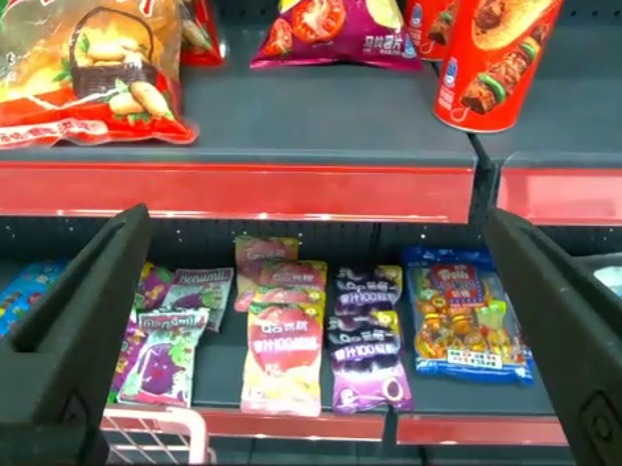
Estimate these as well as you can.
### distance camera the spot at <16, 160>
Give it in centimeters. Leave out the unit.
30.8

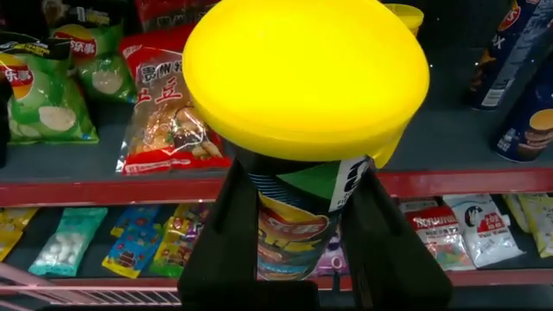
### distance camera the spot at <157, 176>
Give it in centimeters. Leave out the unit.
44.6

